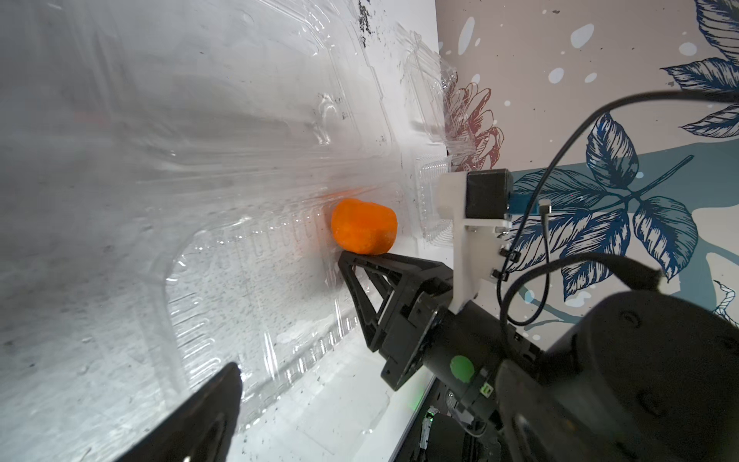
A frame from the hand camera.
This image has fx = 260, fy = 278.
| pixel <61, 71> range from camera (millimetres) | 108 |
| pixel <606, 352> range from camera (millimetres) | 95 |
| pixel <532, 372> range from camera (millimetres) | 145 |
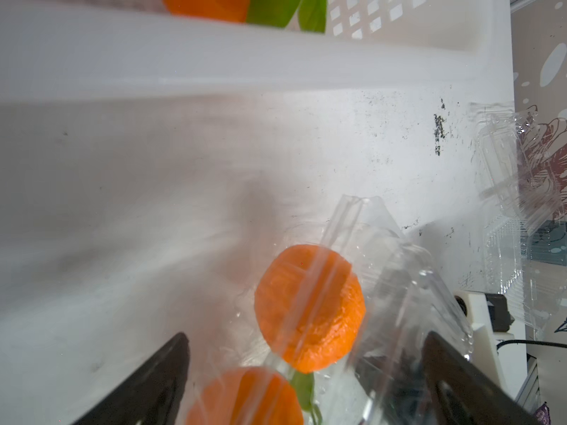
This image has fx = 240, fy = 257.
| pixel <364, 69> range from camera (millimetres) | 72 |
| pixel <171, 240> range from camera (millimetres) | 144 |
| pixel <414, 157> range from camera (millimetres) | 257 |
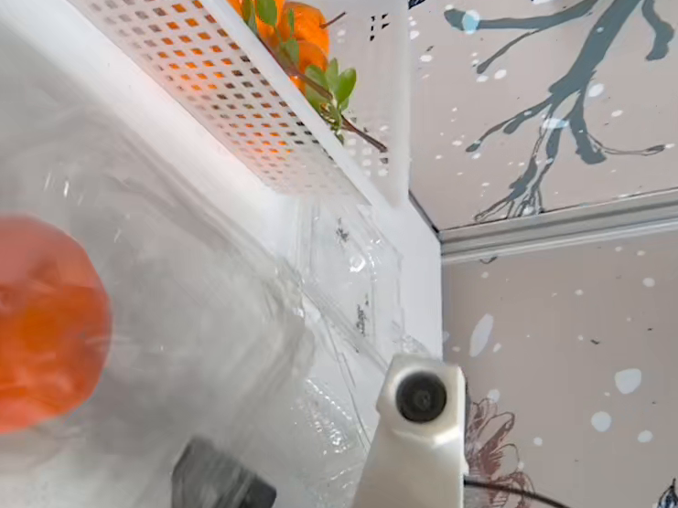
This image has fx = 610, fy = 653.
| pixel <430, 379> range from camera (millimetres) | 268 |
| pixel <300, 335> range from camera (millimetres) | 531 |
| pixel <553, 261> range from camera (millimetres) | 955 |
